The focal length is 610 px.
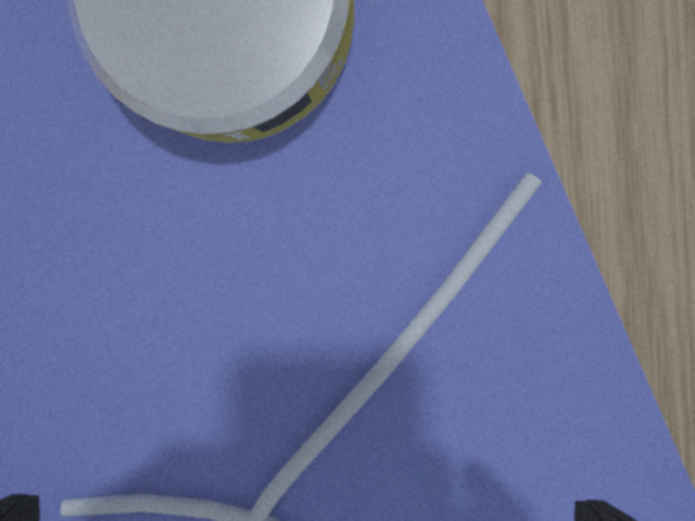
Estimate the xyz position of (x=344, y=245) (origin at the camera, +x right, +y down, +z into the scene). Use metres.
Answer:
(-0.001, -0.005, 0.216)

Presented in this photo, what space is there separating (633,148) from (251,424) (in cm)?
16.5

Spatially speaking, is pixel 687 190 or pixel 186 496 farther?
pixel 186 496

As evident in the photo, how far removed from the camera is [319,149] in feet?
0.701

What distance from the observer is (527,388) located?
0.216 meters

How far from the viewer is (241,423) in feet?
0.736

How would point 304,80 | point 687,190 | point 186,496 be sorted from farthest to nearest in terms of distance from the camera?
point 186,496 → point 687,190 → point 304,80

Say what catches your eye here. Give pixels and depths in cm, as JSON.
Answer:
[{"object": "can", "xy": [216, 60], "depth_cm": 17.8}]

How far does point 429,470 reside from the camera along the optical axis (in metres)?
0.221

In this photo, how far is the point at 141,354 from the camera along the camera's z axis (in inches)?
8.84

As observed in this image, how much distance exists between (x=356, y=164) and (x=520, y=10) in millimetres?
75

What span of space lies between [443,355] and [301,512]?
79mm

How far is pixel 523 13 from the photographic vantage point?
20.6 centimetres

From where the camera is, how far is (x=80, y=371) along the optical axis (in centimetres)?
22.7

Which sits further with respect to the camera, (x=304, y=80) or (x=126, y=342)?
(x=126, y=342)

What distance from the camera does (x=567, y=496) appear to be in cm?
21.9

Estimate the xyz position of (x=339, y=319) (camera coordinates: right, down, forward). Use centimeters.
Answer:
(-0.3, 2.1, 21.9)

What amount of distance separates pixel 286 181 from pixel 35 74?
0.319ft
